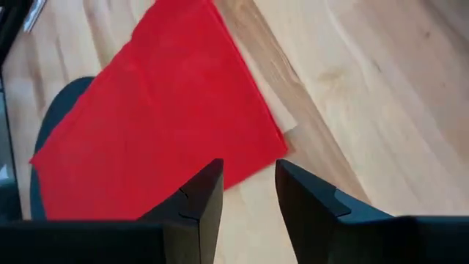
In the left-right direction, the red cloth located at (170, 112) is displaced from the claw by eight centimetres left.
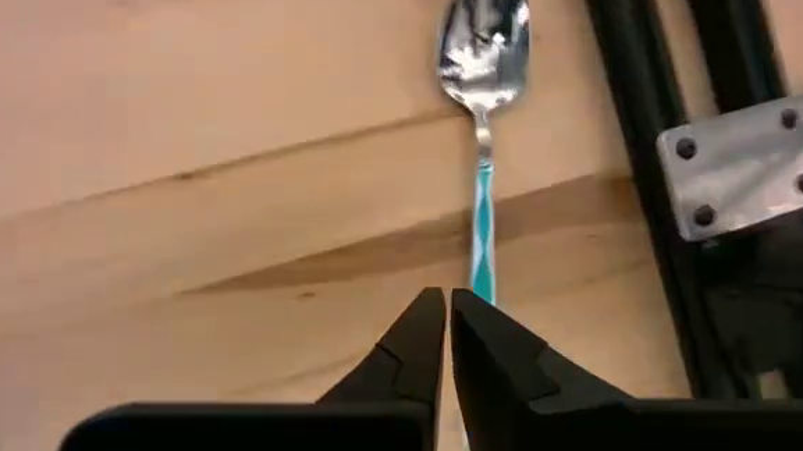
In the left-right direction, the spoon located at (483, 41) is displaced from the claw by two centimetres right.
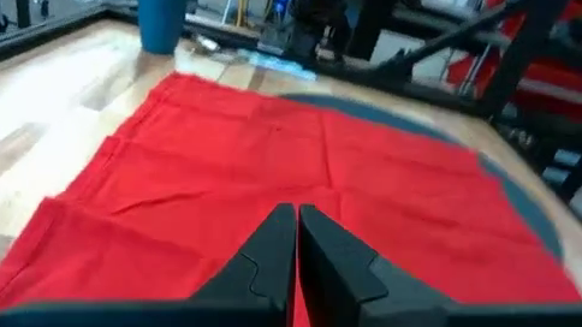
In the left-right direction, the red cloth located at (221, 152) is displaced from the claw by five centimetres left.
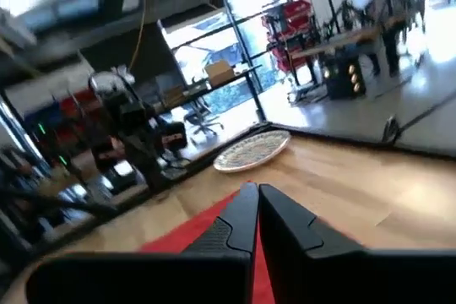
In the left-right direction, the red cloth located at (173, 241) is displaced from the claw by twelve centimetres left.
